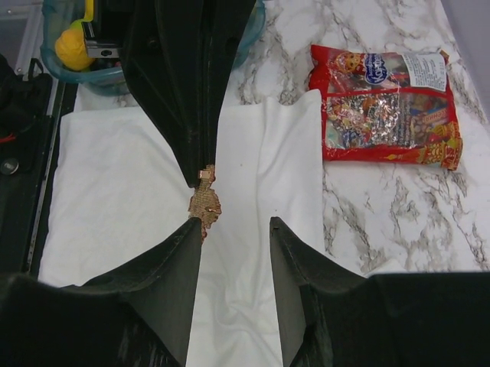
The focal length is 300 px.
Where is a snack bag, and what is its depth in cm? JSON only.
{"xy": [388, 110], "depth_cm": 44.8}
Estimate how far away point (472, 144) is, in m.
0.476
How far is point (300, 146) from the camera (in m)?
0.465
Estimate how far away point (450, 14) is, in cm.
56.9
